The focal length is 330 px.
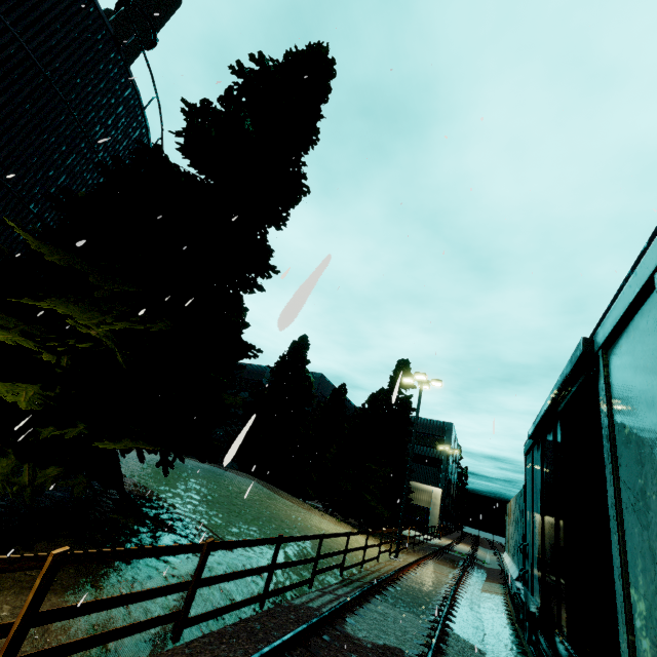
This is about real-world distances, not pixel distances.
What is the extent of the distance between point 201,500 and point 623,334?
1343 centimetres

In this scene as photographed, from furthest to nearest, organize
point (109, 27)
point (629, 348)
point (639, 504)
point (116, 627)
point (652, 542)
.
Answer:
point (109, 27) → point (116, 627) → point (629, 348) → point (639, 504) → point (652, 542)

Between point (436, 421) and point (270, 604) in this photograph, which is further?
point (436, 421)

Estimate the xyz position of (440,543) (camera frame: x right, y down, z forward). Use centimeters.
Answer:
(1114, 2132, 3256)

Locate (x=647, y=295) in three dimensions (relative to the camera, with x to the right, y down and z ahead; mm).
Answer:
(2471, -259, 2547)

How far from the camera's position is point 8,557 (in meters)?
3.30

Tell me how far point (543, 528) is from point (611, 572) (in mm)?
3280

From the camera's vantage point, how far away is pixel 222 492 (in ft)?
49.3

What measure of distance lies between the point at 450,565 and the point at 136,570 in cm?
2059

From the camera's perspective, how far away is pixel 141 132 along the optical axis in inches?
520

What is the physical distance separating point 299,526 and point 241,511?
3251 millimetres

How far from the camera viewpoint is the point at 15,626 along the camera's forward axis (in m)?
3.33

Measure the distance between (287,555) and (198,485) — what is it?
6107mm

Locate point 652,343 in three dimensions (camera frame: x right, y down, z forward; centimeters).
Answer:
(241, 11, 244)

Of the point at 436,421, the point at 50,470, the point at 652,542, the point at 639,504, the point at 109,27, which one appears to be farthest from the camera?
the point at 436,421

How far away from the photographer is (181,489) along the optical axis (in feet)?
41.3

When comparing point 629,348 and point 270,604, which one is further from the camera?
point 270,604

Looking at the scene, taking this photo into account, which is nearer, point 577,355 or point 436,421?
point 577,355

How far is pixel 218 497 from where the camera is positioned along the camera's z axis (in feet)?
45.1

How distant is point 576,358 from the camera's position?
379 centimetres

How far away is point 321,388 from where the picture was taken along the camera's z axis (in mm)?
45562

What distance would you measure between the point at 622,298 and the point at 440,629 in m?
9.61

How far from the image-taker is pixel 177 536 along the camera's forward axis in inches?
315
